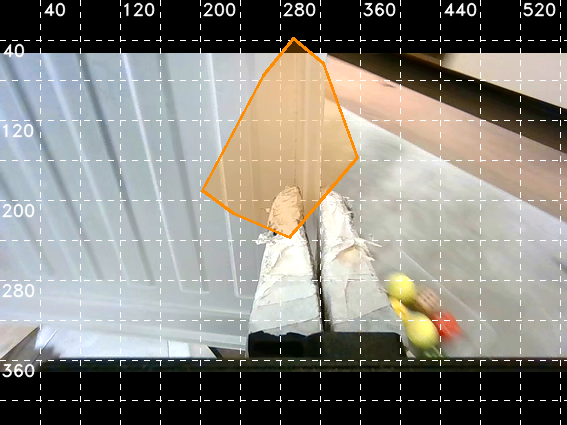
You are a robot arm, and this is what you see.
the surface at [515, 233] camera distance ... 79.3cm.
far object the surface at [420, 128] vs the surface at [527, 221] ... The surface at [420, 128].
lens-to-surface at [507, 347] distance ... 63.8cm.
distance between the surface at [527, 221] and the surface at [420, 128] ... 45.4cm.
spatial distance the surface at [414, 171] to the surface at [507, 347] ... 53.7cm.
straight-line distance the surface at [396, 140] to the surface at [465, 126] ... 27.3cm.
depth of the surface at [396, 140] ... 101.9cm.
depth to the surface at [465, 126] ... 104.5cm.
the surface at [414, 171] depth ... 93.5cm.
